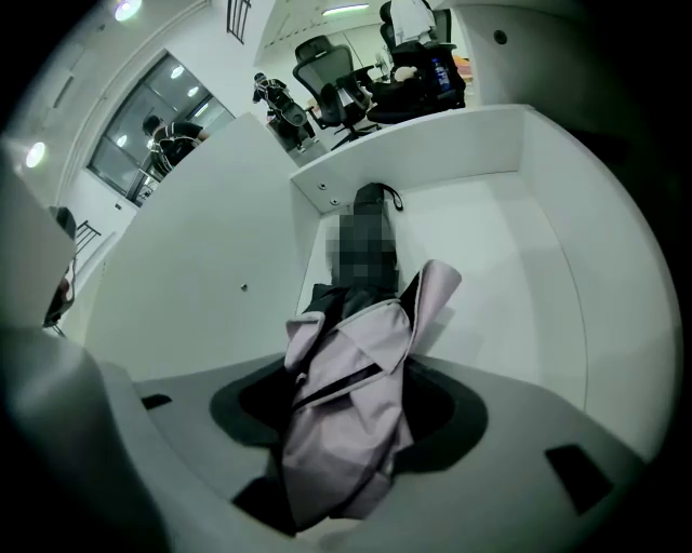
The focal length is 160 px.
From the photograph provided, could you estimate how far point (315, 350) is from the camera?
0.260 ft

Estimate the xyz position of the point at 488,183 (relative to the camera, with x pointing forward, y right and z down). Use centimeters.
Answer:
(12.5, 14.9, -9.6)

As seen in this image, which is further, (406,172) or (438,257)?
(406,172)

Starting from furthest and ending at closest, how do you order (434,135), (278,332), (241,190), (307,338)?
(278,332), (241,190), (434,135), (307,338)

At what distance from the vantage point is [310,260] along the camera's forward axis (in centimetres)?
22.5

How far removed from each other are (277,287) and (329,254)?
7.7 cm

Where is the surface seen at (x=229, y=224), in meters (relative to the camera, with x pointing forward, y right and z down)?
(0.131, -0.109, -0.048)

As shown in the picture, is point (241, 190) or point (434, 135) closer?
point (434, 135)

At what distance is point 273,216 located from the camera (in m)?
0.18

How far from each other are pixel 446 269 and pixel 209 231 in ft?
0.58

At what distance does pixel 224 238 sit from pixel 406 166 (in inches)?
7.71

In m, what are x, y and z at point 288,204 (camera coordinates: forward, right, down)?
(0.199, -0.076, -0.093)

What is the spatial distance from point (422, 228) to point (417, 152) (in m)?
0.08

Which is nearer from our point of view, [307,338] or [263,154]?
[307,338]

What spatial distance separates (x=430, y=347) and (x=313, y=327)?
88mm

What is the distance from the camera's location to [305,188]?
21.1 centimetres

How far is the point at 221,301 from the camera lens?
12.1 centimetres

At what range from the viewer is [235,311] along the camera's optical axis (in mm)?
132

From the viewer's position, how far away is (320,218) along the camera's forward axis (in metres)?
0.25

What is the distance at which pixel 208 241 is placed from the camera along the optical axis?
113mm

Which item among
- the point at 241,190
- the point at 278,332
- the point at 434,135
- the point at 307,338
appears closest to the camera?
the point at 307,338

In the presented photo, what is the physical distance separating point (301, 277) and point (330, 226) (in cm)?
8.6

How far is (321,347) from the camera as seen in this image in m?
0.08
